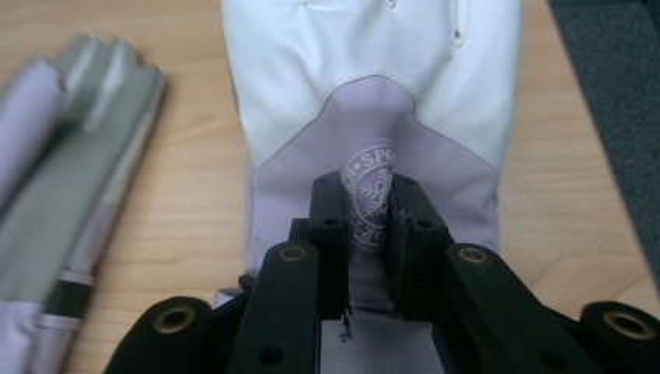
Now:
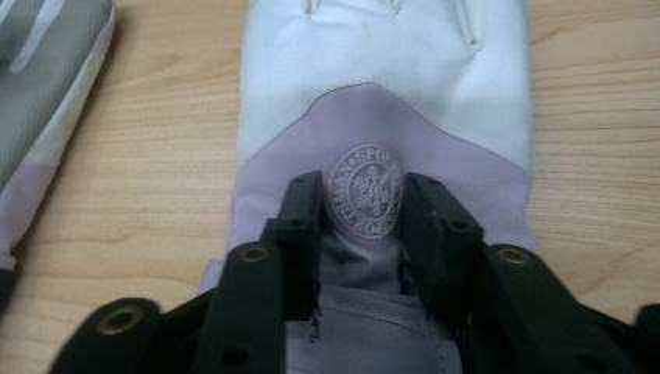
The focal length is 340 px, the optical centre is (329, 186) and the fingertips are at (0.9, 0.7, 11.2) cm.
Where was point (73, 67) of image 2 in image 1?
[134, 126]
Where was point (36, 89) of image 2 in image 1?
[106, 143]
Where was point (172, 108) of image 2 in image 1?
[211, 157]
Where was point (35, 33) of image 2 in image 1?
[104, 100]
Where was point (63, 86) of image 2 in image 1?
[126, 139]
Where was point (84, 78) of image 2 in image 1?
[140, 134]
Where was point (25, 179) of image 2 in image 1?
[102, 216]
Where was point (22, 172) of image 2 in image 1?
[100, 210]
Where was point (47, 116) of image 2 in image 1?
[115, 164]
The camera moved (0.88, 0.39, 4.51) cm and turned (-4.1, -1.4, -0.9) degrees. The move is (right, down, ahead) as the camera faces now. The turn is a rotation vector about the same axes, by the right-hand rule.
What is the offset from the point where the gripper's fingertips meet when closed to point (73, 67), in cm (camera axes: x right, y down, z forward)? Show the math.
Same point in image 1: (134, 126)
Lens distortion: small
Corrected for the turn = (134, 126) rotated by (4.1, 1.4, 0.9) degrees = (143, 99)
Shift in x = 143 − 73 = 70 px
Pixels from centre = 143 − 329 = -186 px
Depth = (focal length × move right − pixels from centre × move ahead) / shift = (340 × 0.88 − (-186) × 4.51) / 70 = (299.2 − (-838.86)) / 70 = 1138.06 / 70 = 16.3 cm
Right of the camera ≈ -12.4 cm
Down from the camera ≈ -5.8 cm
From the fingertips = (right, down, depth) − fingertips = (-12.4, -5.8, 16.3) − (0.9, 0.7, 11.2) = (-13.3, -6.5, 5.1) cm
Would closing now pinch that exact spot? no
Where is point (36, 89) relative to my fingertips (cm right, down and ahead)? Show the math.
Same point in image 1: (106, 143)
Lens distortion: small
Corrected for the turn = (106, 143) rotated by (4.1, 1.4, 0.9) degrees = (116, 115)
Shift in x = 116 − 36 = 80 px
Pixels from centre = 116 − 329 = -213 px
Depth = (focal length × move right − pixels from centre × move ahead) / shift = (340 × 0.88 − (-213) × 4.51) / 80 = (299.2 − (-960.63)) / 80 = 1259.83 / 80 = 15.7 cm
Right of the camera ≈ -13.7 cm
Down from the camera ≈ -4.6 cm
From the fingertips = (right, down, depth) − fingertips = (-13.7, -4.6, 15.7) − (0.9, 0.7, 11.2) = (-14.6, -5.3, 4.5) cm
Would closing now pinch that exact spot? no
